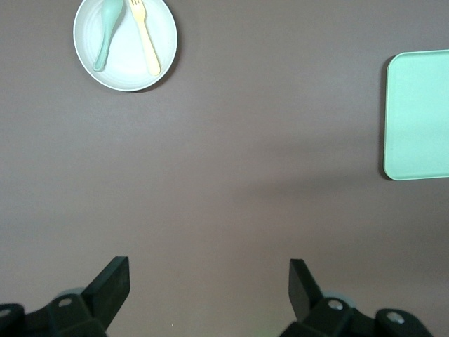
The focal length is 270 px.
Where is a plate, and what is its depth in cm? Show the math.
Pixel: (417, 109)
Edges: (416, 52), (416, 178)
Apparent size = 178 - 52 = 126 px
True size ≈ 26.5 cm
Distance = focal length * true size / apparent size = 270 * 26.5 / 126 = 56.8 cm
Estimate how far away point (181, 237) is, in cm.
60.9
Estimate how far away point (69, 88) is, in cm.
55.5
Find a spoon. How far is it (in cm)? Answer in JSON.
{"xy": [111, 10], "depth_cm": 51.4}
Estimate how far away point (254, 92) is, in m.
0.56
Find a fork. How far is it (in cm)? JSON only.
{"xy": [147, 45], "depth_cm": 53.5}
